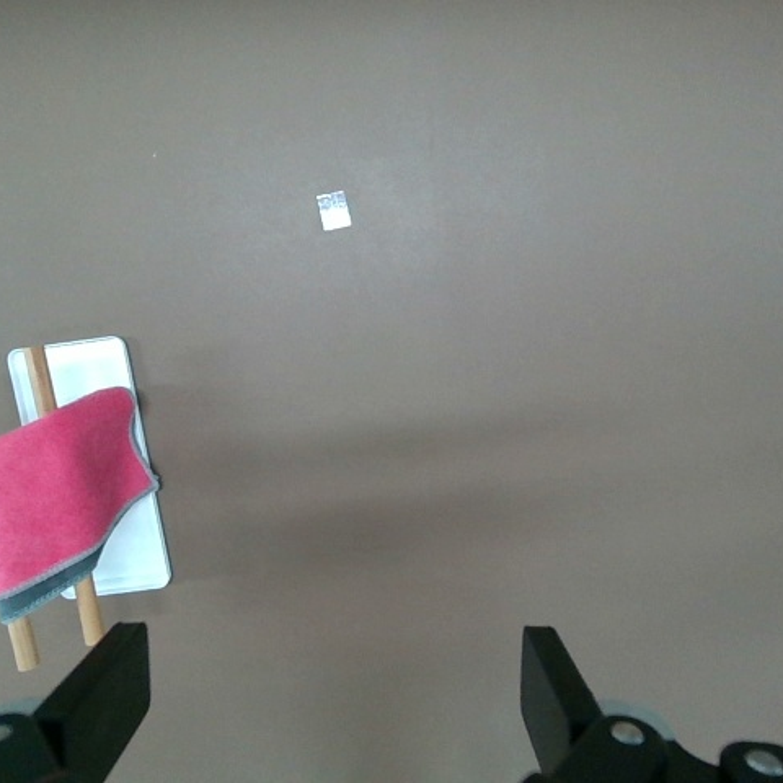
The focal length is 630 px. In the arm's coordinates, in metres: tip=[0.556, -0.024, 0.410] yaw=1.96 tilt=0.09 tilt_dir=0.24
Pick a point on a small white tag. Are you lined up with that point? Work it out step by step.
Small white tag: at (335, 216)
Spot straight below the gripper: (373, 385)
Offset right in the picture ≈ -0.030 m
Offset up in the picture ≈ 0.148 m
Picture right, in the arm's axes = (cos(yaw), sin(yaw)) = (cos(1.96), sin(1.96)) = (-0.379, 0.925)
Picture up, in the arm's axes = (-sin(yaw), cos(yaw)) = (-0.925, -0.379)
Move = offset right × picture right + offset up × picture up = -0.030 × (-0.379, 0.925) + 0.148 × (-0.925, -0.379) = (-0.126, -0.084) m
Goal = tip + move = (0.556, -0.024) + (-0.126, -0.084) = (0.430, -0.108) m
Distance to move = √((-0.126)² + (-0.084)²) = 0.151 m
Lined up (within 0.02 m)? 0.151 ≥ 0.02, so no
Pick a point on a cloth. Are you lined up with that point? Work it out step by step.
Cloth: at (38, 496)
Spot straight below the gripper: (373, 385)
Offset right in the picture ≈ -0.247 m
Offset up in the picture ≈ -0.059 m
Picture right, in the arm's axes = (cos(yaw), sin(yaw)) = (cos(1.96), sin(1.96)) = (-0.379, 0.925)
Picture up, in the arm's axes = (-sin(yaw), cos(yaw)) = (-0.925, -0.379)
Move = offset right × picture right + offset up × picture up = -0.247 × (-0.379, 0.925) + (-0.059) × (-0.925, -0.379) = (0.148, -0.206) m
Goal = tip + move = (0.556, -0.024) + (0.148, -0.206) = (0.704, -0.230) m
Distance to move = √(0.148² + (-0.206)²) = 0.254 m
Lined up (within 0.02 m)? 0.254 ≥ 0.02, so no
